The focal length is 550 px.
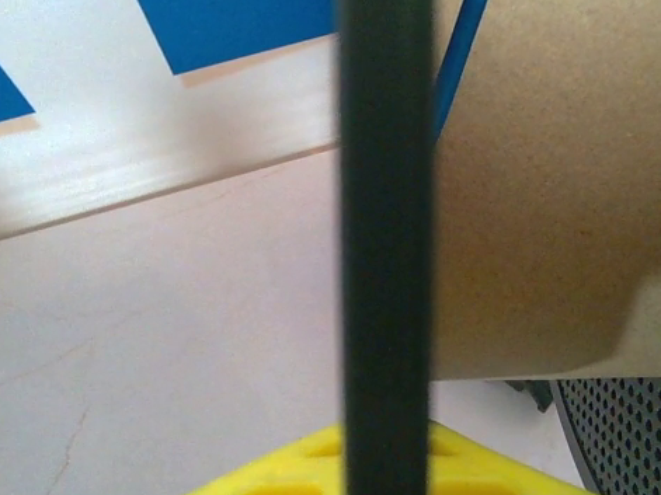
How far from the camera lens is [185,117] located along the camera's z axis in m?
0.541

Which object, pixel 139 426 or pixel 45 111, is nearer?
pixel 139 426

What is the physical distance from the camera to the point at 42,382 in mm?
493

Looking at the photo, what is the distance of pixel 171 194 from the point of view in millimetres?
599

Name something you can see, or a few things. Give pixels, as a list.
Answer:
- cardboard core [613,149]

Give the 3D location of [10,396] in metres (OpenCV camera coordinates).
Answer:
(-0.271, 0.127, 0.490)

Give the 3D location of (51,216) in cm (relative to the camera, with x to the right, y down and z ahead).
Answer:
(-29.1, -3.2, 60.1)

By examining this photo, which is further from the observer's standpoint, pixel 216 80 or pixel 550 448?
pixel 216 80

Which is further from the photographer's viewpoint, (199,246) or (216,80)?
(199,246)

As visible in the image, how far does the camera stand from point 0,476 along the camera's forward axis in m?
0.449

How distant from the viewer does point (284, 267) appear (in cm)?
51.7

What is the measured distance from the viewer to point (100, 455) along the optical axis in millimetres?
444

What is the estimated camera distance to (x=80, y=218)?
60.2 cm

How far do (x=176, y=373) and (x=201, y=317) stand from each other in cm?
5.4

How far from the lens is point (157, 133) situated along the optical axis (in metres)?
0.549

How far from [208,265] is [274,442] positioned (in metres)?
0.186

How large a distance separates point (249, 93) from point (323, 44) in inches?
3.35

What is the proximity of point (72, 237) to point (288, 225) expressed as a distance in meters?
0.228
